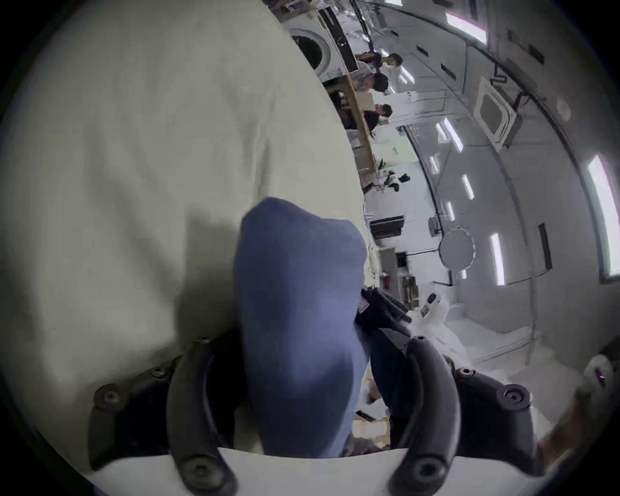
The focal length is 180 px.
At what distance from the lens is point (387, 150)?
4609 millimetres

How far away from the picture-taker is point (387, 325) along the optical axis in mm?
199

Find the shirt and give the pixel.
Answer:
[294,335]

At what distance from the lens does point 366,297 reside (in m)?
0.225

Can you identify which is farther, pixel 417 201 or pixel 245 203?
pixel 417 201

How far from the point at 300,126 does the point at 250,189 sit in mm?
171

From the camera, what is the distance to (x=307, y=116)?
0.265 meters

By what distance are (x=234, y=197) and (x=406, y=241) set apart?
6217 mm

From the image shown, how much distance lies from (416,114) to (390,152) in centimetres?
264.2

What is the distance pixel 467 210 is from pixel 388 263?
388.4 cm

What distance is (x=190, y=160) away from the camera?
0.069 m

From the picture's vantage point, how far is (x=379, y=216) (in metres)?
4.983

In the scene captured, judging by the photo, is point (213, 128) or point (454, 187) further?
point (454, 187)

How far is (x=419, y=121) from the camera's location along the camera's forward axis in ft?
16.582

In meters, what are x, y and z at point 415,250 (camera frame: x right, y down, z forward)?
(3.391, 0.052, 5.344)

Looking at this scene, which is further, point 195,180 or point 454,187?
point 454,187

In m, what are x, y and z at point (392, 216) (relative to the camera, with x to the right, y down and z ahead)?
(2.359, -0.915, 4.876)

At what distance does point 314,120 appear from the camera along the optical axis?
307 mm
